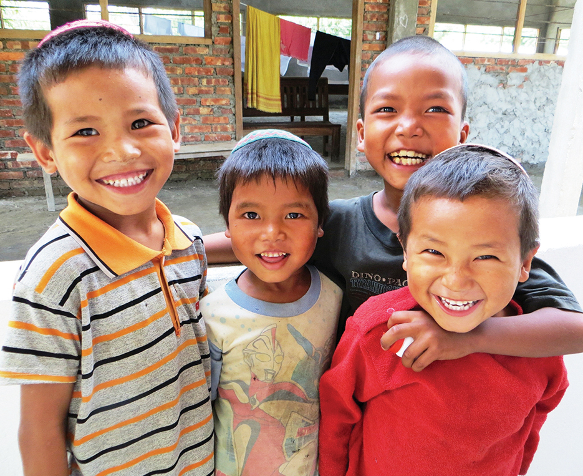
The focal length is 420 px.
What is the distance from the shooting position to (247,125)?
7.20m

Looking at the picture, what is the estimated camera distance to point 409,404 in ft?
3.11

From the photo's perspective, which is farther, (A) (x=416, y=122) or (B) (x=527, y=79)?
(B) (x=527, y=79)

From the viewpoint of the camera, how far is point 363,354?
38.3 inches

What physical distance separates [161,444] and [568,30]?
15.6 metres

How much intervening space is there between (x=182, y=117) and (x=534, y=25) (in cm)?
1225

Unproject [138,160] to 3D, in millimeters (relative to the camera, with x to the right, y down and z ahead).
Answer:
(-313, -160, 858)

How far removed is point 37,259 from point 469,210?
0.82 meters

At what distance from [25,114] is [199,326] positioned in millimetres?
597

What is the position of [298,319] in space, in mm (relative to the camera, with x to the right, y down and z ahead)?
(18, 210, 1079)

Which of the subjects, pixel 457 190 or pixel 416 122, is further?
pixel 416 122

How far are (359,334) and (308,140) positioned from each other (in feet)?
28.7

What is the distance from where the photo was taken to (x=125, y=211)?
2.86ft

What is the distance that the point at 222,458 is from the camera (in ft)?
3.56

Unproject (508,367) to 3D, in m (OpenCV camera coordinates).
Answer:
(0.48, 0.28, 0.93)

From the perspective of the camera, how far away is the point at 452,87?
1140 mm

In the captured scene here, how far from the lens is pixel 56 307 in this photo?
2.50 ft

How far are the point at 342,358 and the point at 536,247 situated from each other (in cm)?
50

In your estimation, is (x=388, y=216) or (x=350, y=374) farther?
(x=388, y=216)

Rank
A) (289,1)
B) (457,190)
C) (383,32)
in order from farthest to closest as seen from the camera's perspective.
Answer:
(289,1), (383,32), (457,190)

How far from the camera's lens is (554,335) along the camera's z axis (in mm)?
900

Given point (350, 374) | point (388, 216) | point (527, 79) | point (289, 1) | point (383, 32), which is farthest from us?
point (289, 1)

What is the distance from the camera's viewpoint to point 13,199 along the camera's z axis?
5279 millimetres
